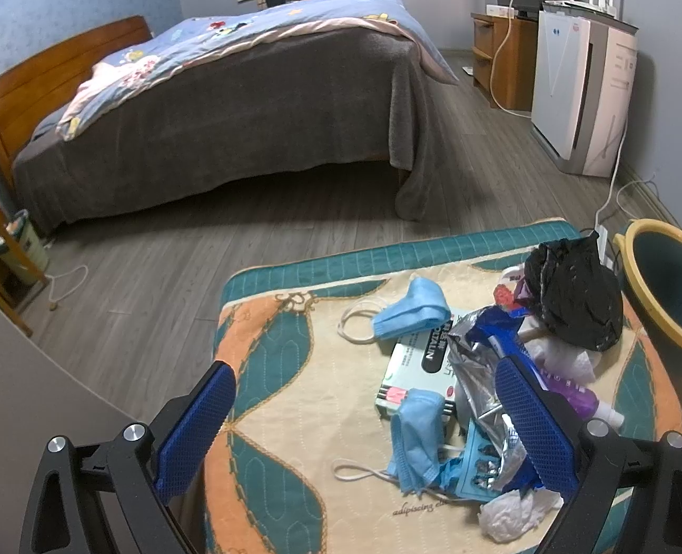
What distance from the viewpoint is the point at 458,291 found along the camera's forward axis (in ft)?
1.204

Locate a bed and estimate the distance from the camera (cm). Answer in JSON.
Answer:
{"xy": [218, 112], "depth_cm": 75.3}

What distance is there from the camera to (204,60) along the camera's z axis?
66.7 centimetres

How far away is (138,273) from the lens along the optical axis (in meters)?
0.876

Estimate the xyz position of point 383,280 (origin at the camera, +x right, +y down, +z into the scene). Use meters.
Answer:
(0.051, 0.005, 0.391)

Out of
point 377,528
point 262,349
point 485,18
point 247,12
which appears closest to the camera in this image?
point 377,528

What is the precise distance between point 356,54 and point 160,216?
889 millimetres

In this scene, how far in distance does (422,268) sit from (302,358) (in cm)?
18.1

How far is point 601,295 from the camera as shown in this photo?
0.856ft

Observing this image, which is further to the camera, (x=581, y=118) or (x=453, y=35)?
(x=453, y=35)

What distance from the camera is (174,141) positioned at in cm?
82.2

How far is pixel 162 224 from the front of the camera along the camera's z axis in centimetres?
102.6

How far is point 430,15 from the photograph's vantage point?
2.238 metres

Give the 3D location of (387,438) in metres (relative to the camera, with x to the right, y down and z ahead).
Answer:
(0.041, 0.150, 0.273)

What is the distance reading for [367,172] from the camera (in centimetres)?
102.5

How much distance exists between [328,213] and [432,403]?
73.2cm

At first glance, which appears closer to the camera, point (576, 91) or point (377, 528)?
point (377, 528)

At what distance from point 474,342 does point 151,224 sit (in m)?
1.180
